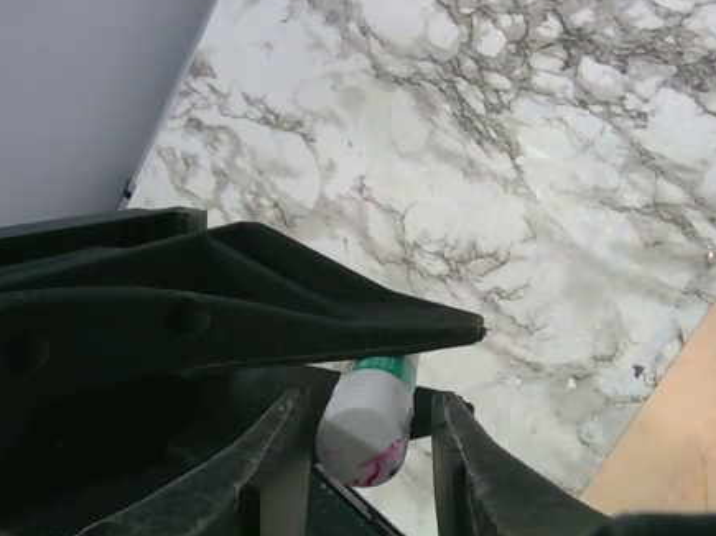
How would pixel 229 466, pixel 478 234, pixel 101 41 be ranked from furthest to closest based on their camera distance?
pixel 101 41, pixel 478 234, pixel 229 466

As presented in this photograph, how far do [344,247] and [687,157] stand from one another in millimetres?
270

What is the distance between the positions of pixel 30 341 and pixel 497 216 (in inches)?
15.81

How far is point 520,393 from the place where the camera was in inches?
18.00

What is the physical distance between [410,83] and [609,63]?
0.16m

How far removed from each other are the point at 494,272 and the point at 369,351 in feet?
1.10

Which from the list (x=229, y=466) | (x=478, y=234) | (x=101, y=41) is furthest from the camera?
(x=101, y=41)

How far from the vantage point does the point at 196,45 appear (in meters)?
0.68

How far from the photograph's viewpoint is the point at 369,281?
0.607 feet

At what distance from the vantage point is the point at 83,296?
125mm

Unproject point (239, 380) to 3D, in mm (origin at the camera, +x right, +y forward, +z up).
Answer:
(-35, 190, -33)

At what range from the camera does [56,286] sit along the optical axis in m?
0.13

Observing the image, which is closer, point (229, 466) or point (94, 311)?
point (229, 466)

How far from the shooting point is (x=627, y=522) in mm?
32

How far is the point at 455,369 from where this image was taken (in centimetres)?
48.7

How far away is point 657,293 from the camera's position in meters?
0.42

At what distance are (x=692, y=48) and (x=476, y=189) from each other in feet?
0.56

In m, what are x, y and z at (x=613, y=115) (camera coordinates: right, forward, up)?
(0.177, 0.445, 0.105)

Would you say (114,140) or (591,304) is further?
(114,140)

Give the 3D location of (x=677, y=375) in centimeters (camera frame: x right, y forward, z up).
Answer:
(20.7, 40.2, -7.0)

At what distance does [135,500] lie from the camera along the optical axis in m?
0.14

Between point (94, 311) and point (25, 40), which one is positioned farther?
point (25, 40)

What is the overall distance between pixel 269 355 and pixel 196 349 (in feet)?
0.06
